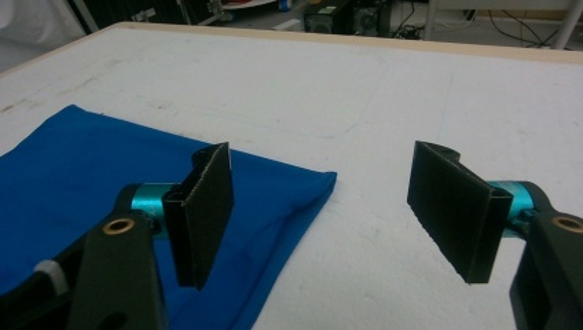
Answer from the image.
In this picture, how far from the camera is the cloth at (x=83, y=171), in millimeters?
It's roughly 279 millimeters from the lens.
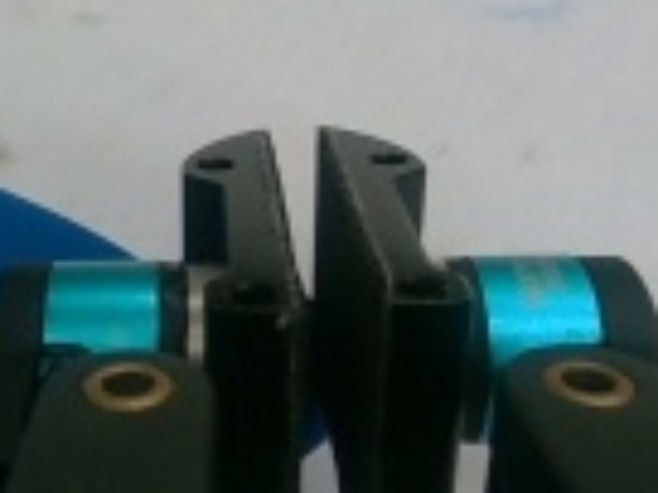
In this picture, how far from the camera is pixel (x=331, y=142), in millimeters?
It's roughly 116 millimeters from the lens.
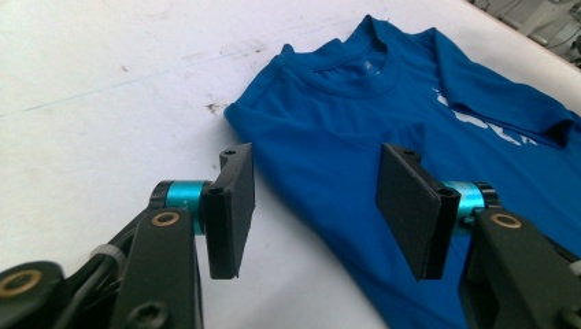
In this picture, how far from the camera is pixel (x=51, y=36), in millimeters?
It's roughly 178 millimeters from the lens.
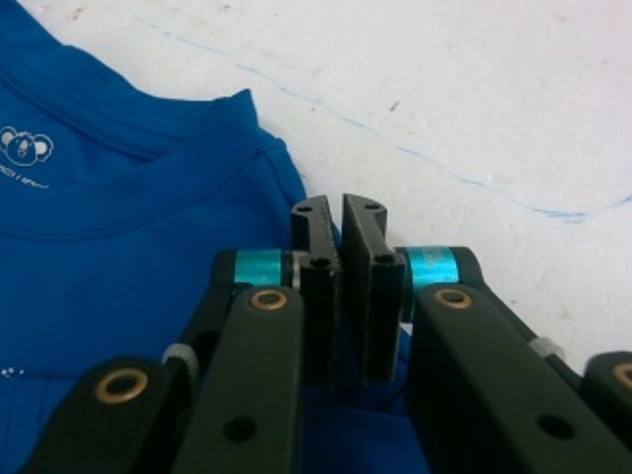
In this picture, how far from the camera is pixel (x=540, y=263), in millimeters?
It's roughly 116 millimeters from the lens.
